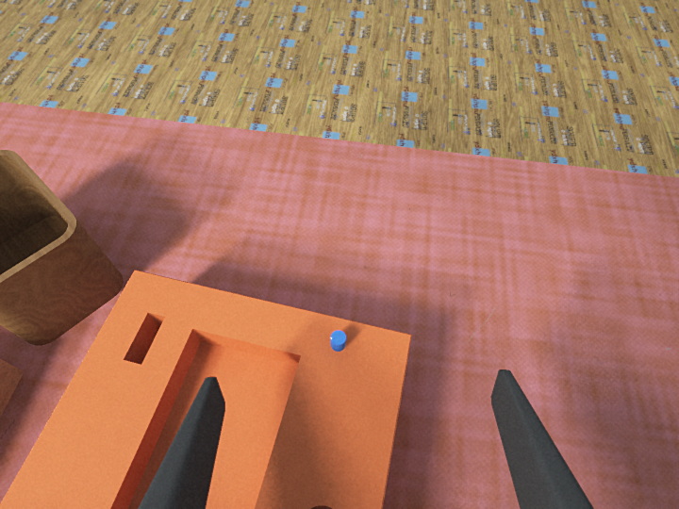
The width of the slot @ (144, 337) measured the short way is 7 millimeters.
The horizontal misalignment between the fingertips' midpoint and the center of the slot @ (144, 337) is 81 millimeters.
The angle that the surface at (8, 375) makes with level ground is 90 degrees.
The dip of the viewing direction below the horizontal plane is 58 degrees.
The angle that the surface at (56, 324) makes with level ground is 90 degrees.
